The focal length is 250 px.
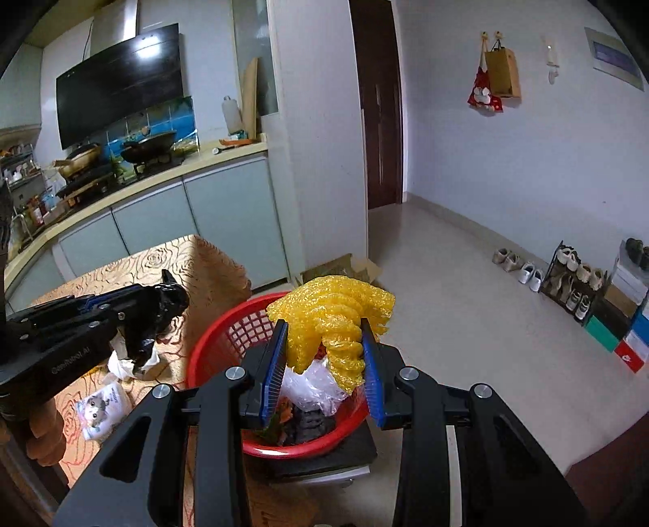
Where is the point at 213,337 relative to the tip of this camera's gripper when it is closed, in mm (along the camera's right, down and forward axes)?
(-132, 50, 144)

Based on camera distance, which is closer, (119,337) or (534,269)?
(119,337)

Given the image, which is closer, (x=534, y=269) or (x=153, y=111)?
(x=153, y=111)

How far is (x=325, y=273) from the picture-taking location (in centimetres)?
110.2

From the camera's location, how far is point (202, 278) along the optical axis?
1.459 ft

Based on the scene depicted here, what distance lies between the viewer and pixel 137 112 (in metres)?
0.96

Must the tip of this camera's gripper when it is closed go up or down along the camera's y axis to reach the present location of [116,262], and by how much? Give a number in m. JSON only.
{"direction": "up", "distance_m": 0.045}

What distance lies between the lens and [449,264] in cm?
142.2

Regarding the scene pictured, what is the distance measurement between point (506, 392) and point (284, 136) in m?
1.29

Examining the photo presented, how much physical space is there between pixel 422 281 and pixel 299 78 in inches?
46.09

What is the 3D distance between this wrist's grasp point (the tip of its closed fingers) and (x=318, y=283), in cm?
2.8

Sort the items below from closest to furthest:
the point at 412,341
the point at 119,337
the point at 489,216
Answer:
the point at 119,337, the point at 412,341, the point at 489,216

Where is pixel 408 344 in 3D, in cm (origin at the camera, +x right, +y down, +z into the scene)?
(37.4, 33.8, 100.3)

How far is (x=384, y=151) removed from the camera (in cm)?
196.2

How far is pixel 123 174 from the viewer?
3.614 feet

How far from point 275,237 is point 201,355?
1.02 meters

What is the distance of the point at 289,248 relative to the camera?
1.21 m

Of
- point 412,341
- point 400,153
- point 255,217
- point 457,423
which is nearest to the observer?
point 457,423

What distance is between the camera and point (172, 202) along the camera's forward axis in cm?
90.3

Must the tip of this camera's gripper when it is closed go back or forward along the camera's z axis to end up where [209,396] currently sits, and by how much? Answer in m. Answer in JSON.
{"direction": "back", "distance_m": 0.066}

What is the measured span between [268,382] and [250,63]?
135.9 centimetres

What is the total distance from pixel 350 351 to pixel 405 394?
36mm

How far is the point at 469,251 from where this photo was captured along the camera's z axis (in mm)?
1512

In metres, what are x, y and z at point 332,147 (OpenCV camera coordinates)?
(0.039, -0.436, 0.847)

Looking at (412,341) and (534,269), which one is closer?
(412,341)

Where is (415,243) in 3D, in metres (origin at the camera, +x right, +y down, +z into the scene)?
(0.649, -0.157, 1.655)

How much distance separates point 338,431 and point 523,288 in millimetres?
1551
